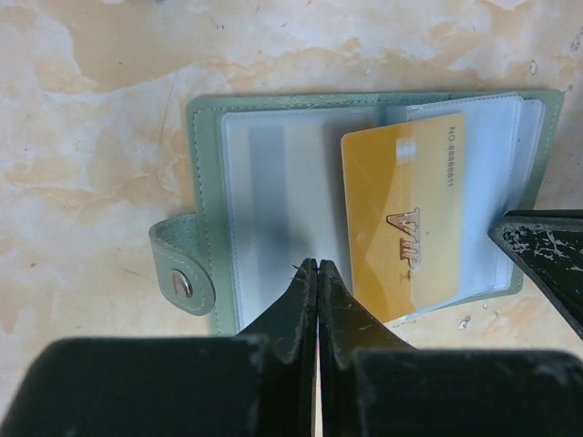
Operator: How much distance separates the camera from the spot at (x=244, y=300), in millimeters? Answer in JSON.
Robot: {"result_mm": 166}
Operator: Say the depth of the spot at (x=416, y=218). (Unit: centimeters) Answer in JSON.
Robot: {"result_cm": 15.9}
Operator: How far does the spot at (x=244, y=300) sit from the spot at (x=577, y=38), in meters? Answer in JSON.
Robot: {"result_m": 0.188}
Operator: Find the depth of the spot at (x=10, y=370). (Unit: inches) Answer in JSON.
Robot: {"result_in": 6.0}
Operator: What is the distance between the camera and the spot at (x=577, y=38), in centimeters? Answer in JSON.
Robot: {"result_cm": 16.7}
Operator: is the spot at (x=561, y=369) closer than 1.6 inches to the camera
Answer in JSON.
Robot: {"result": true}
